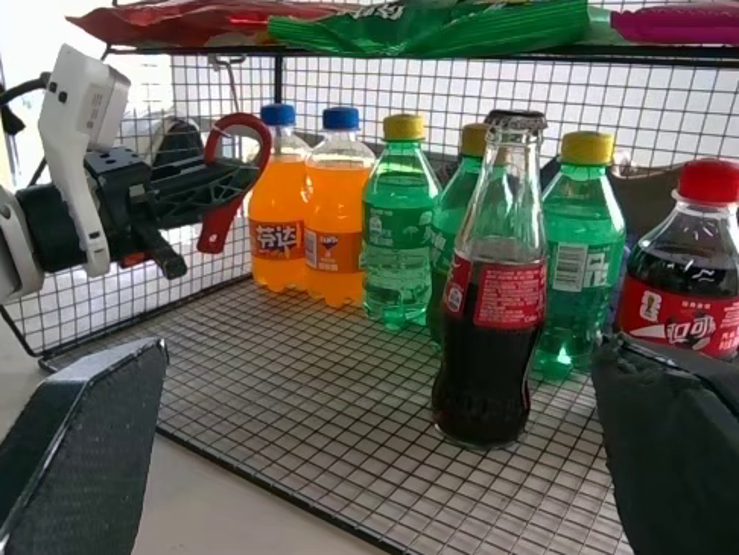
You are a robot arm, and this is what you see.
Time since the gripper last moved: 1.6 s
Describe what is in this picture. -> Bottles of soft drinks stand on a wire mesh shelf with colourful packets above them, while a robot gripper at the left holds a red curved object.
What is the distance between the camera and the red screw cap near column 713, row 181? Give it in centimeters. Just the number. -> 30.7
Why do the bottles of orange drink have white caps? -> Their caps are blue, not white.
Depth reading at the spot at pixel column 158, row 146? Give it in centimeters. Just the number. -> 34.8
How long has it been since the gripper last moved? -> It has been 1.6 seconds since the gripper last moved.
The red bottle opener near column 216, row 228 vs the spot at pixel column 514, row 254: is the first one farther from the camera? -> Yes.
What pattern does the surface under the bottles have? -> It has a grid pattern of dark crossing wires.
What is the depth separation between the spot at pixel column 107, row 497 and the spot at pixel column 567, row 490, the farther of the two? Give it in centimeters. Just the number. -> 23.0
